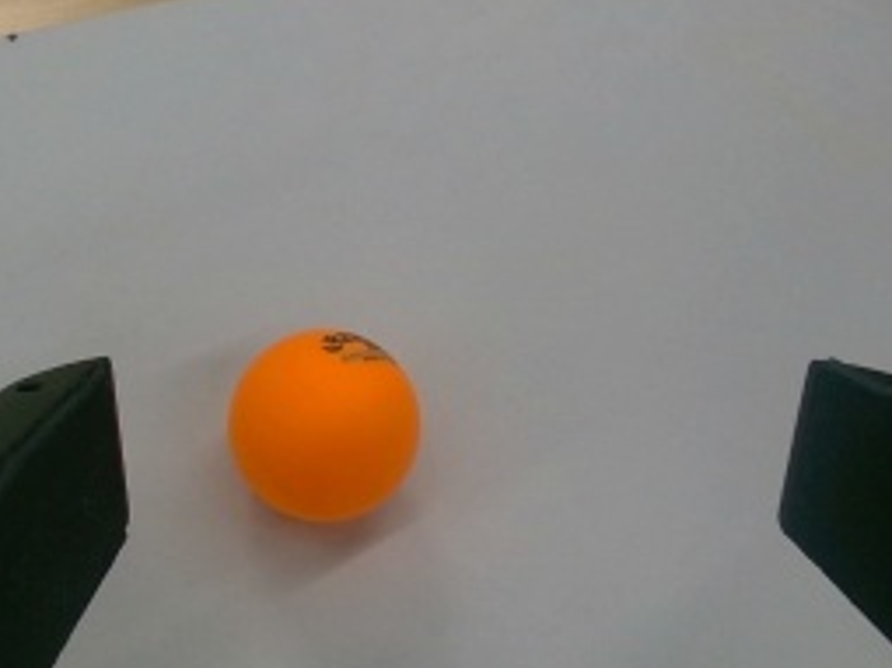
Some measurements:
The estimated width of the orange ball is 3.9 cm.
